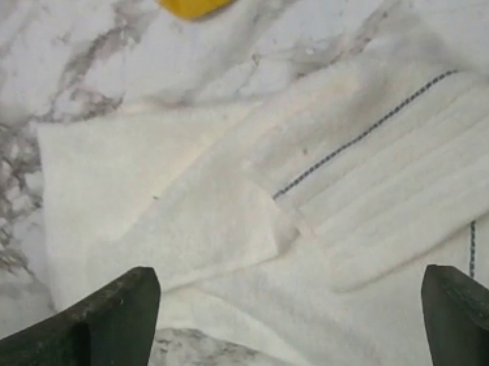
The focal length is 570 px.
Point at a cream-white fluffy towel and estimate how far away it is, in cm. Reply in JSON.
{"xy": [287, 199], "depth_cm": 33.8}
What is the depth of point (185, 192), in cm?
35.6
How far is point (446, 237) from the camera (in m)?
0.283
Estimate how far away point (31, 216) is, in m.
0.505
